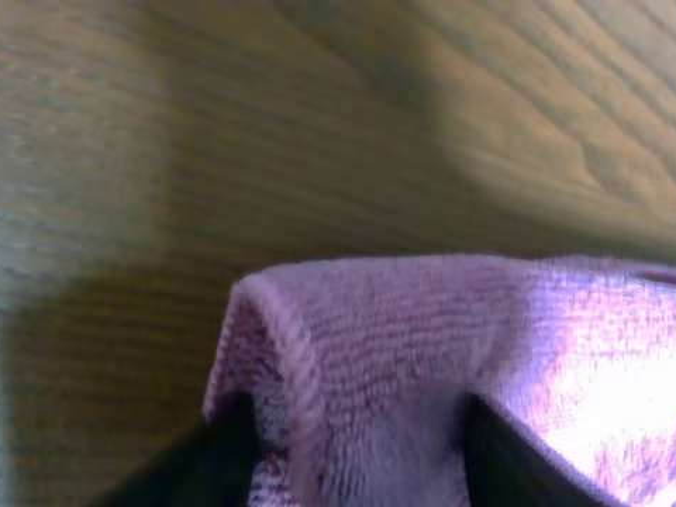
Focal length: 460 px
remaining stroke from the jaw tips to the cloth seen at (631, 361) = 3 cm
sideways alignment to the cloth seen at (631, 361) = 8 cm to the right
